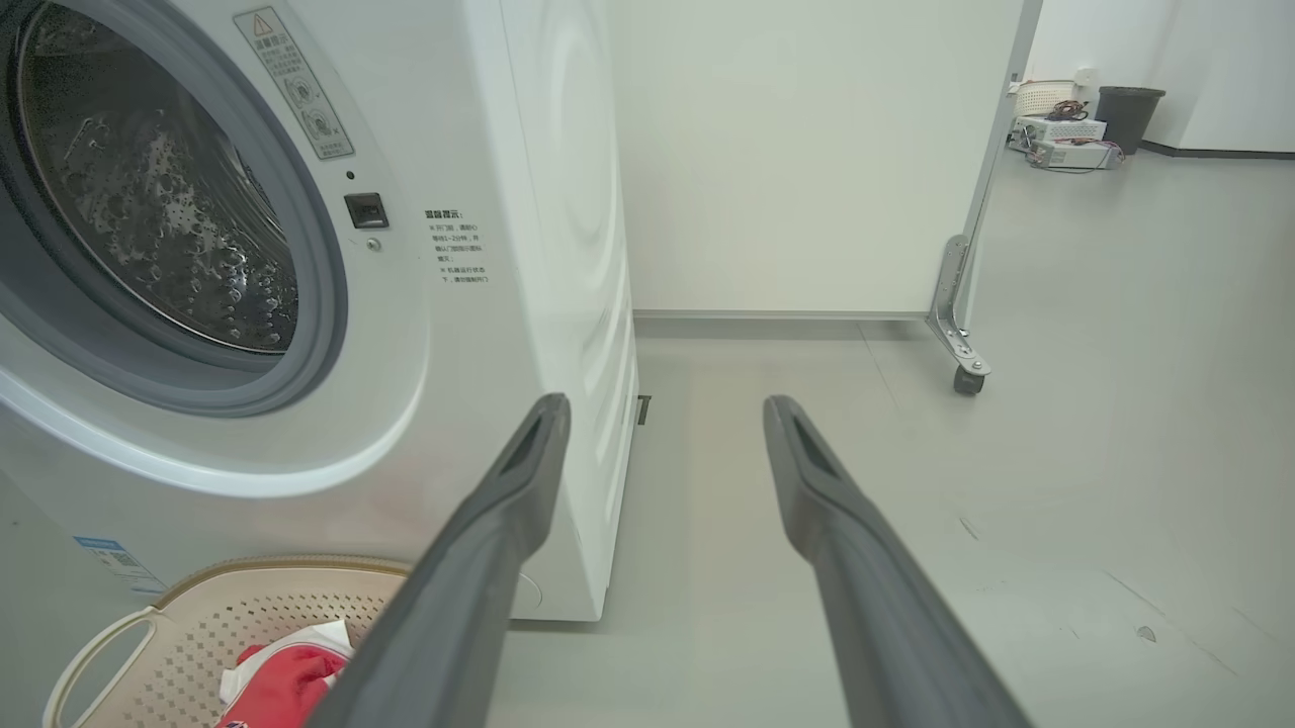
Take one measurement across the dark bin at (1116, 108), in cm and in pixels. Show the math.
Real size ≈ 23.6 cm
Opposite edges: (1099, 100), (1147, 124)
Size in pixels = √((1147 − 1099)² + (124 − 100)²) = 54 px
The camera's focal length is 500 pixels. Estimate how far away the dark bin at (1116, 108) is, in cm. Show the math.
Distance = focal length × real size ÷ size in pixels = 500 × 23.6 ÷ 54 = 218.5 cm
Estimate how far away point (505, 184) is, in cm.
26.1
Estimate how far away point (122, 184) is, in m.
0.475
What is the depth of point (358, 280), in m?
0.313
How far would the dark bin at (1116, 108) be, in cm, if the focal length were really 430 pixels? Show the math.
Distance = focal length × real size ÷ size in pixels = 430 × 23.6 ÷ 54 = 187.9 cm
